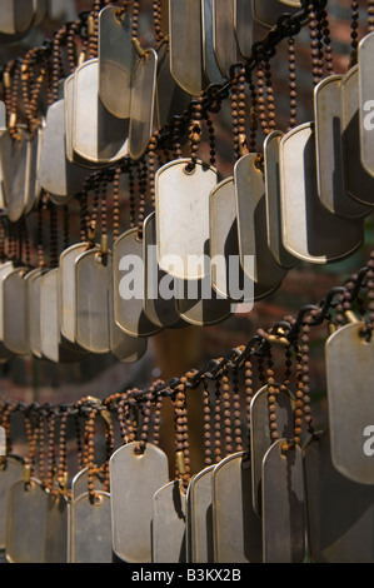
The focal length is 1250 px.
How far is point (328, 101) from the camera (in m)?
0.459
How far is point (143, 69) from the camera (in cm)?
59.2
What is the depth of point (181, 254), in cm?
52.9
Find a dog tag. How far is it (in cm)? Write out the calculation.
Pixel: (332, 150)
Endpoints: (323, 80), (340, 215)
Size in the image = sqrt((340 - 323)^2 + (215 - 80)^2) = 136 px
True size: about 5.0 cm
Distance from the camera = focal length * true size / size in the image = 1250 * 5.0 / 136 = 46.0 cm
